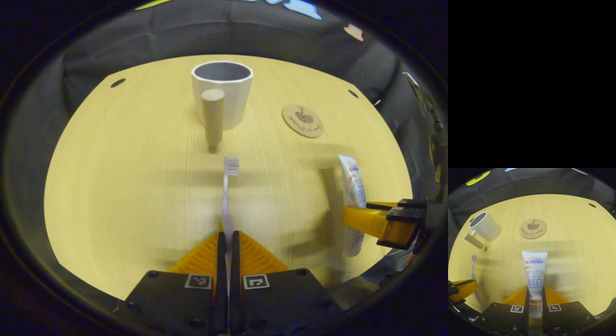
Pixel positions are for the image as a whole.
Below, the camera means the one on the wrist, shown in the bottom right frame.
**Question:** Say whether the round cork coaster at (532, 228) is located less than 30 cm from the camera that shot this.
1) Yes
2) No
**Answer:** 1

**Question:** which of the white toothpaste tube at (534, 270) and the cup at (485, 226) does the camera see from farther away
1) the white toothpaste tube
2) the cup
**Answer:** 2

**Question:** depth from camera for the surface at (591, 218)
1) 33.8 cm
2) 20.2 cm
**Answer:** 2

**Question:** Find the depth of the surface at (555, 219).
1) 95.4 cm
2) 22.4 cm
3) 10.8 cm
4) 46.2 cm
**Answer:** 2

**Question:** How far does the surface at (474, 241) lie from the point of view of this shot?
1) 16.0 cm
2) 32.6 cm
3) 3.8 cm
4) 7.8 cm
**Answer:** 1

